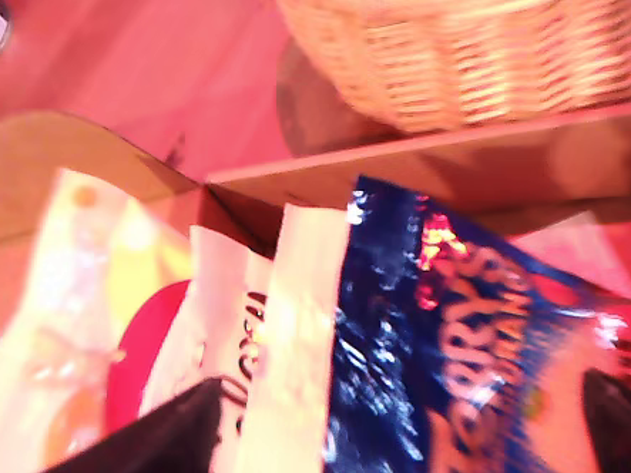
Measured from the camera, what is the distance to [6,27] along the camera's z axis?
0.491m

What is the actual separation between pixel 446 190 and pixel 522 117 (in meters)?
0.047

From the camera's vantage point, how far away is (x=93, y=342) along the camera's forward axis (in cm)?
21.8

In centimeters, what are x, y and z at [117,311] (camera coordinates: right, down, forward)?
(-6.6, 2.5, 22.5)

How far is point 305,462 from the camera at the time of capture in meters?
0.196

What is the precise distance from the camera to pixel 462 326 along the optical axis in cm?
20.1

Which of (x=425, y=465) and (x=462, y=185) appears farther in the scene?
(x=462, y=185)

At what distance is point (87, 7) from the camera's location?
1.571 ft

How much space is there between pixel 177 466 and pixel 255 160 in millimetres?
264

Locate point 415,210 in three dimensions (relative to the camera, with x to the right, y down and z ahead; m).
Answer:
(0.033, -0.009, 0.210)

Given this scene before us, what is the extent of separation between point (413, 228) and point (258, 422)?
0.260 feet

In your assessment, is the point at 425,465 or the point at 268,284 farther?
the point at 268,284

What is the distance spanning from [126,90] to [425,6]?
0.843 ft

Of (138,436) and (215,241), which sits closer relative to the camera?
(138,436)

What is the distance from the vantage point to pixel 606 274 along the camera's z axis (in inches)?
10.49

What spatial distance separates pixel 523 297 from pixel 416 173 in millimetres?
82

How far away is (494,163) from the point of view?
260 mm

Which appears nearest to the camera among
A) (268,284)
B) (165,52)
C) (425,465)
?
(425,465)

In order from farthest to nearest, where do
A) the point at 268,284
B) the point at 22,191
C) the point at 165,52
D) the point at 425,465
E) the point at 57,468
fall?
the point at 165,52
the point at 22,191
the point at 268,284
the point at 425,465
the point at 57,468

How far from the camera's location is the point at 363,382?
0.195 meters

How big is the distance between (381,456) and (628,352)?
8.8 centimetres

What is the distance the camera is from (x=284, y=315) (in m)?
0.222

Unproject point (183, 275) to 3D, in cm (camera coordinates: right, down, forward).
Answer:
(-4.6, 1.4, 23.3)
